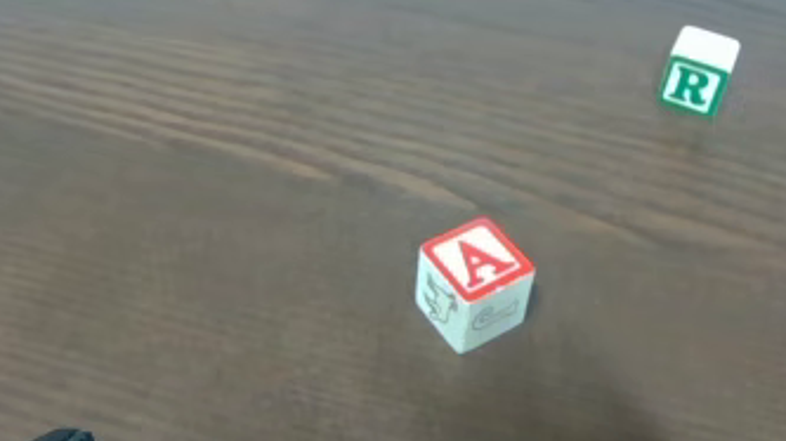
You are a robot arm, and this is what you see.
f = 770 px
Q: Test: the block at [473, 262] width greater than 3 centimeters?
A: Yes.
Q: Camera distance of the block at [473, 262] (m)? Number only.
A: 0.263
